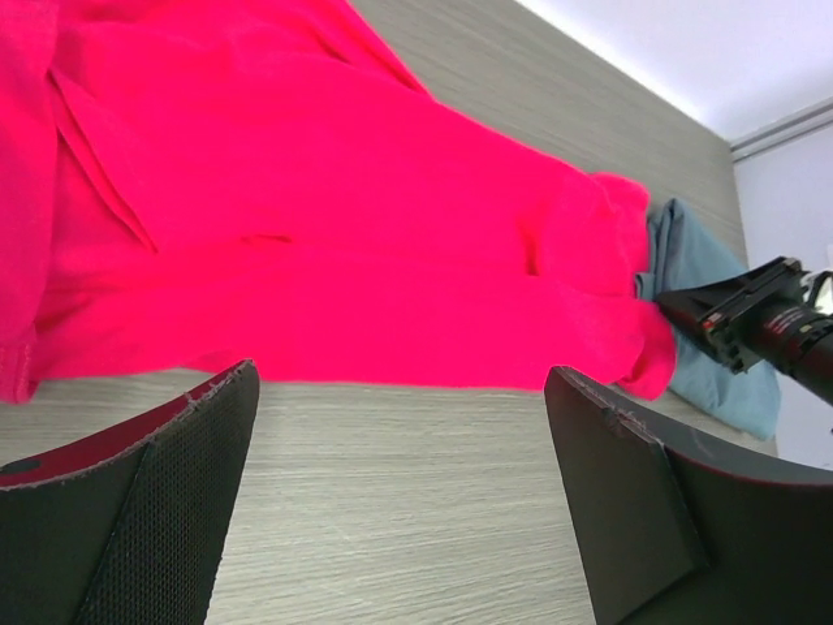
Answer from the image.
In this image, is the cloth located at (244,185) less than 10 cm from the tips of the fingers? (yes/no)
no
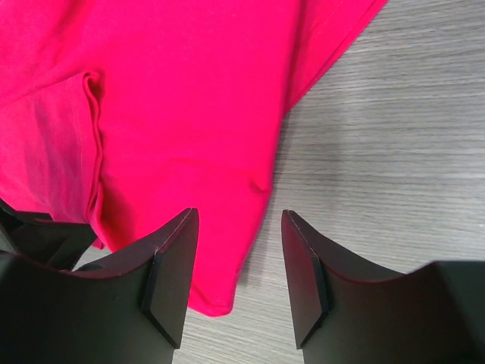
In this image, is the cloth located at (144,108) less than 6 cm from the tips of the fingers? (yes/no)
no
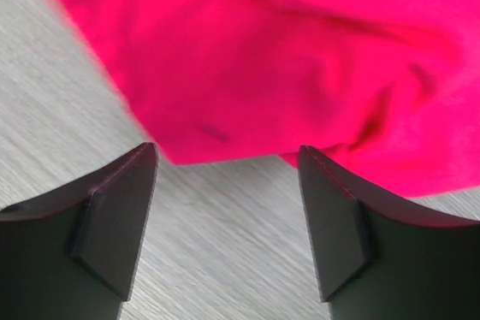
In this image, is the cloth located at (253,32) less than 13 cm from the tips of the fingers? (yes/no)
yes
